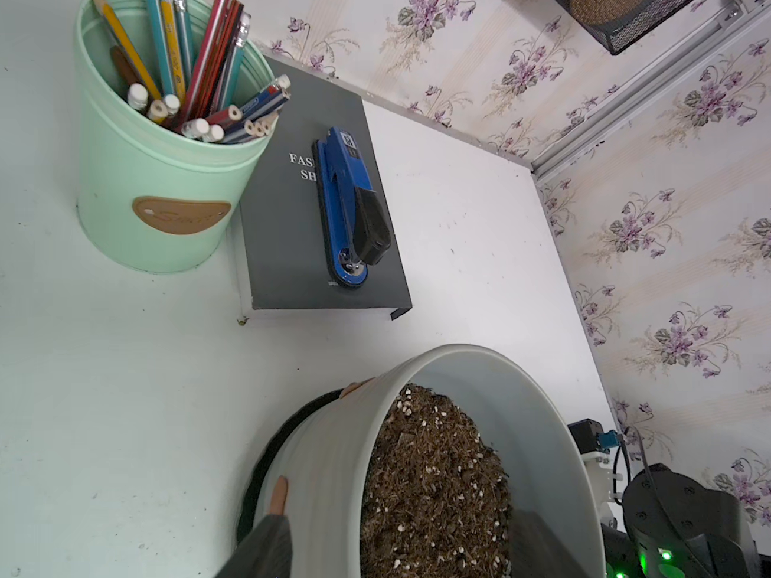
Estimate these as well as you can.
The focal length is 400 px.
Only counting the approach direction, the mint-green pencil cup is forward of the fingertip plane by 17.6 centimetres.
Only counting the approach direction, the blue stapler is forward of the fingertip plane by 29.7 centimetres.
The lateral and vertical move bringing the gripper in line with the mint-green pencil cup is 14.2 centimetres left and 4.3 centimetres up.
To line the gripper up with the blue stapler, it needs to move 4.6 centimetres left.
